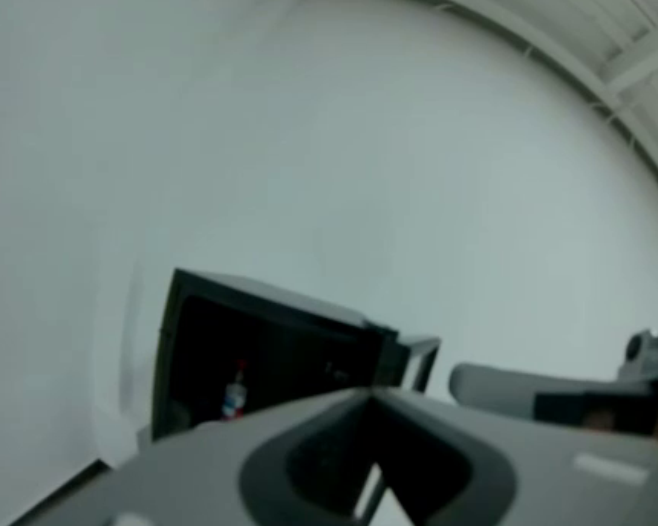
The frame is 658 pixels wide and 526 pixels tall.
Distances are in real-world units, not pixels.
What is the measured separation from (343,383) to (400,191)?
59.7 cm

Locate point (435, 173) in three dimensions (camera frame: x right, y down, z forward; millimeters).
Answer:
(359, -317, 719)

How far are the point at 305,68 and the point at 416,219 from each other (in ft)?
2.413

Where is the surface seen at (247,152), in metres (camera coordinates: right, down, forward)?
(-0.278, -0.368, 0.730)

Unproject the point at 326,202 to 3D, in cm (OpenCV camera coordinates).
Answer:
(-0.9, -18.8, 71.3)

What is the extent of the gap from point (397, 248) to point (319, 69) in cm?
76.2

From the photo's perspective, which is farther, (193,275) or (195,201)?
(195,201)

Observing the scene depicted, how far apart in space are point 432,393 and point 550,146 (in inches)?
48.74

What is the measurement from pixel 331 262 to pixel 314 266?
0.052m

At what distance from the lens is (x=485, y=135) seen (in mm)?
738

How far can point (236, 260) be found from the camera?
0.704m

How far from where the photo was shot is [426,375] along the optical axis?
0.559m

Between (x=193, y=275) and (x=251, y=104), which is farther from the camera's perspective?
(x=251, y=104)

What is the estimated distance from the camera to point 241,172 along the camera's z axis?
724mm

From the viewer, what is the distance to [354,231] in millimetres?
704

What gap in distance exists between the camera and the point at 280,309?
356 millimetres

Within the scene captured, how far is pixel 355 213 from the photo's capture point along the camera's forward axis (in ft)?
2.325

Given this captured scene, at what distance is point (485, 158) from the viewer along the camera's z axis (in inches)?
28.53

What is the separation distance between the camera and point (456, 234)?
2.289 ft

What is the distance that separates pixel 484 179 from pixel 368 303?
632 millimetres
